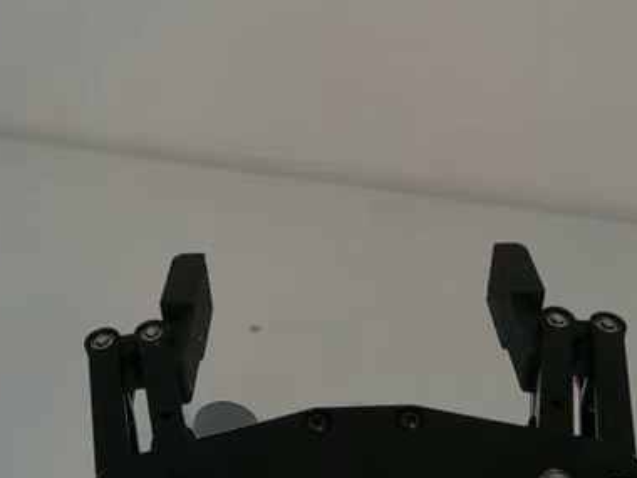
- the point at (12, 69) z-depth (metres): 0.501
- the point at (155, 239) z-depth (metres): 0.418
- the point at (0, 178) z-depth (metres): 0.471
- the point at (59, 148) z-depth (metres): 0.509
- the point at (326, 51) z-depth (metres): 0.432
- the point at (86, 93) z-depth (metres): 0.499
